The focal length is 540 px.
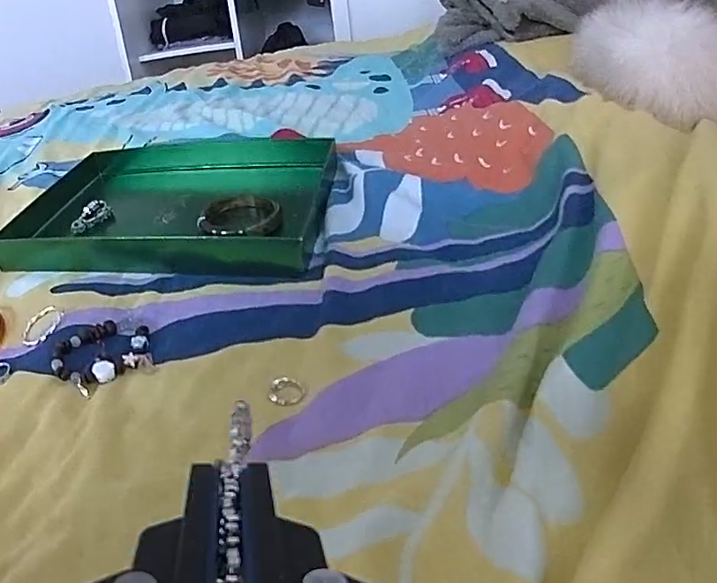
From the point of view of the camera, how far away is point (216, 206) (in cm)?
49.2

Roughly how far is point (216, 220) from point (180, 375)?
19.4cm

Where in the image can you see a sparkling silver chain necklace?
(239,427)

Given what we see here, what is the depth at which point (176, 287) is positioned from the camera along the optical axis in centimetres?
40.1

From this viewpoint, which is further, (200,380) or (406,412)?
(200,380)

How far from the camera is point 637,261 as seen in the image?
0.945 ft

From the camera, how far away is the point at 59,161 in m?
0.677

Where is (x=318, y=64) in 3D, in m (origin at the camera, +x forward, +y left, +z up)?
(1.057, 0.064, 0.471)

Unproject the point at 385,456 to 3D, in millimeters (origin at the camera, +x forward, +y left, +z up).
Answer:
(262, -15, -81)

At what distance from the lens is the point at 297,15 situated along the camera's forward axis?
1790 mm

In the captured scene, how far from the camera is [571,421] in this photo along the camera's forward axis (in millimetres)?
250

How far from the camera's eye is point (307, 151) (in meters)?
0.575

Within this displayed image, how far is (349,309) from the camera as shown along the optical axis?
363 mm

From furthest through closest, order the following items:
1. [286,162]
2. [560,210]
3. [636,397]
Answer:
[286,162]
[560,210]
[636,397]

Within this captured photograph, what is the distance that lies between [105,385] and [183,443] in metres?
0.081

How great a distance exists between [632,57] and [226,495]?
19.49 inches

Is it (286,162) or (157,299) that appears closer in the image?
(157,299)

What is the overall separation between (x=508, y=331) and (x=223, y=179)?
364mm
